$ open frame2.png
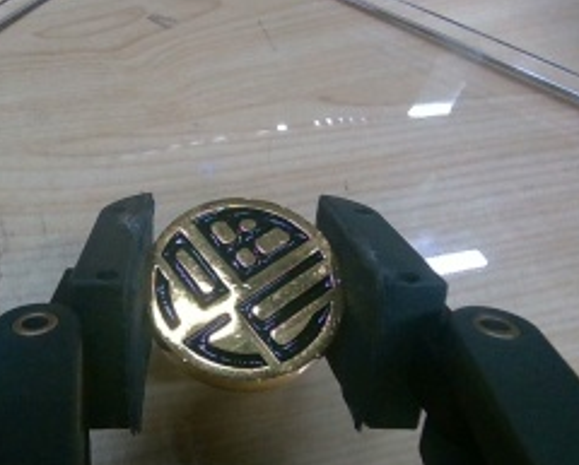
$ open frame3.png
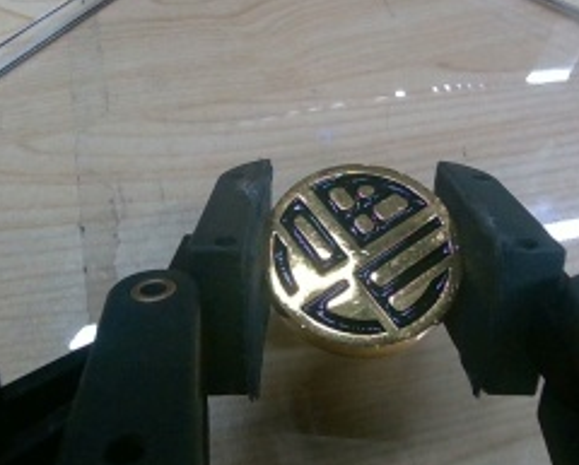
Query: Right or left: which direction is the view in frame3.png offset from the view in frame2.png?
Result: left
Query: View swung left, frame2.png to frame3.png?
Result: yes
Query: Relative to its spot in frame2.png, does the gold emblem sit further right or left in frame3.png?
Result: right
